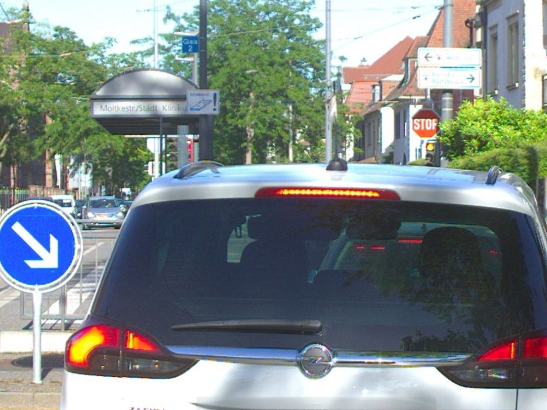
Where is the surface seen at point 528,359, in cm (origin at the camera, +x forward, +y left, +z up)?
(624, -76, -46)

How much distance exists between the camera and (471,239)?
6423mm

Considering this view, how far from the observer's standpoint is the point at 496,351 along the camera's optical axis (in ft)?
20.4

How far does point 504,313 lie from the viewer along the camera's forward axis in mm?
6303

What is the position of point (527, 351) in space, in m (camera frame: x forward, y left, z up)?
(6.25, -0.76, -0.44)

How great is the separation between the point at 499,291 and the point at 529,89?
6456 cm

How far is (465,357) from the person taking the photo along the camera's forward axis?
243 inches

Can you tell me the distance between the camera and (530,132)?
5681 centimetres

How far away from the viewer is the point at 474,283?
6.29 meters

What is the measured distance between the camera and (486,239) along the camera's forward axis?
6.40m

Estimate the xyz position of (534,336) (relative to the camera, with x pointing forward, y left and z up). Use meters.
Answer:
(6.29, -0.79, -0.40)

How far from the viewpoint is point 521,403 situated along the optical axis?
620cm

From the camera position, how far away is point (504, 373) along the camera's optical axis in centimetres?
626
